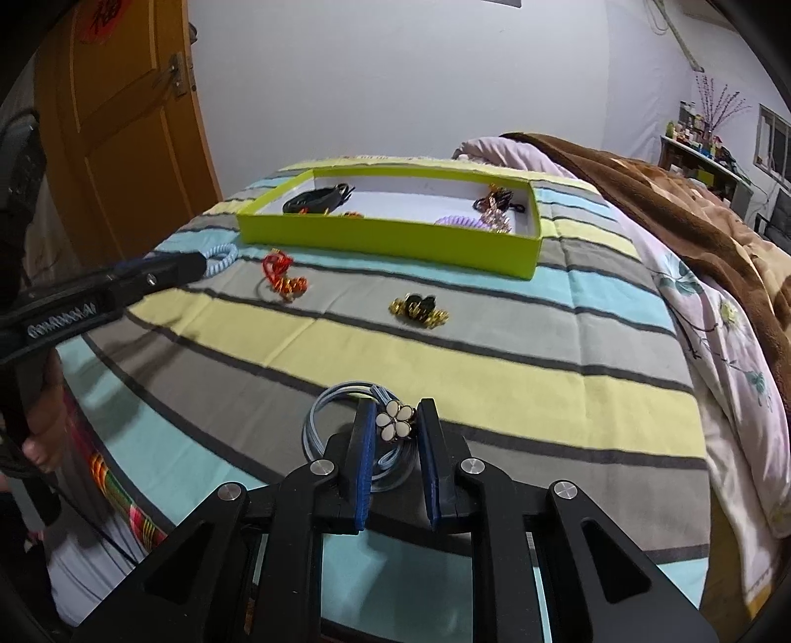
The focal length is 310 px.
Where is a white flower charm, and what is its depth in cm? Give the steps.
Location: (394, 423)
Opposite edges: (385, 441), (403, 404)
Size in pixels = √((403 - 385)² + (441 - 404)²) = 41 px
Actual size ≈ 1.6 cm
Depth = focal length · actual size / size in pixels = 310 · 1.6 / 41 = 12.1 cm
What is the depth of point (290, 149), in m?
1.13
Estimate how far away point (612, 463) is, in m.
0.10
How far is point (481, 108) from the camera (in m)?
1.10
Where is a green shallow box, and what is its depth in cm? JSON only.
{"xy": [399, 199], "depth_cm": 32.2}
